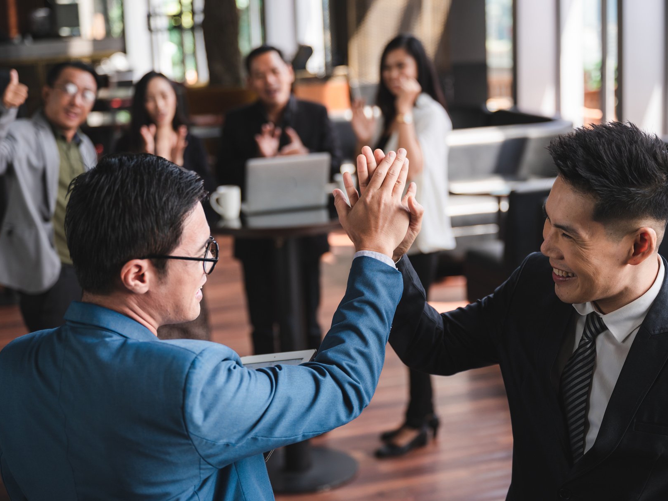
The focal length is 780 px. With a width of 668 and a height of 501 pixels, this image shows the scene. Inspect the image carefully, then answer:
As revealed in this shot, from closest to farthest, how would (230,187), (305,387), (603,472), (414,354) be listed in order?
(305,387) < (603,472) < (414,354) < (230,187)

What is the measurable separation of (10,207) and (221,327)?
2.06 m

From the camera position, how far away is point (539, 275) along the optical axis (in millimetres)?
1540

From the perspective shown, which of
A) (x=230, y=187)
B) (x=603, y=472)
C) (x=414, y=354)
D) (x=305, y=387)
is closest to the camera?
(x=305, y=387)

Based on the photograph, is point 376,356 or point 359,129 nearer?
point 376,356

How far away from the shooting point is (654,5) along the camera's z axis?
19.0ft

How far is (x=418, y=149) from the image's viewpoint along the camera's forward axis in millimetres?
2912

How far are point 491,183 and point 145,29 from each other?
13.7 metres

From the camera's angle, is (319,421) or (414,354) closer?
(319,421)

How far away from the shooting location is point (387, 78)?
3.09 meters

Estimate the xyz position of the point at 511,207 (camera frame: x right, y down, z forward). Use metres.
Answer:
(0.90, -0.22, 3.96)

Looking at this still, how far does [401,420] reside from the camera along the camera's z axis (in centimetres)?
344

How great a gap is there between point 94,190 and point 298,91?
29.3ft

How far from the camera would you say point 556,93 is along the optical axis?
773 centimetres

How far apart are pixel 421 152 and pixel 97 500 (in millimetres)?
2101

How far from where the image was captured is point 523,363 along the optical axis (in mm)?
1475

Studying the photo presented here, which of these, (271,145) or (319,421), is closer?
(319,421)

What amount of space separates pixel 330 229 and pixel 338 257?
3524 millimetres

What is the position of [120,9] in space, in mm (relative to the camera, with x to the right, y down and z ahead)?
(-4633, -5232, 16976)

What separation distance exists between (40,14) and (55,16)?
0.92m

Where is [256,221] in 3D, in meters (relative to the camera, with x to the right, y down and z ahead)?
(-0.28, -0.10, 2.79)

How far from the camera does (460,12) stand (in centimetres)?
896

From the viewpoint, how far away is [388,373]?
3955 millimetres
